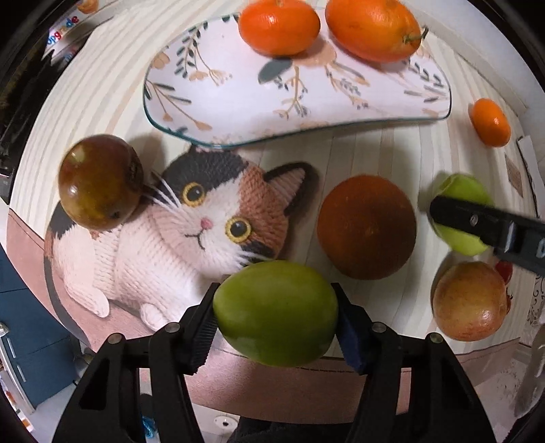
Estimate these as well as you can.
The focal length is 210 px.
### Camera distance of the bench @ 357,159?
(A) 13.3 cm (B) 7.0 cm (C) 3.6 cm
A

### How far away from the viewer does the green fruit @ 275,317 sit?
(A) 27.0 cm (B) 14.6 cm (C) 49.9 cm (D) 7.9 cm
D

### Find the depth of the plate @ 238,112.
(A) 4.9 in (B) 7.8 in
A

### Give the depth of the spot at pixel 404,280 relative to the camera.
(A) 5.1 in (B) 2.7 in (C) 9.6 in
A

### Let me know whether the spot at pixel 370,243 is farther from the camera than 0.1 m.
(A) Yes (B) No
B

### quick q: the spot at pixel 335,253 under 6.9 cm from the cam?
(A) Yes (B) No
B

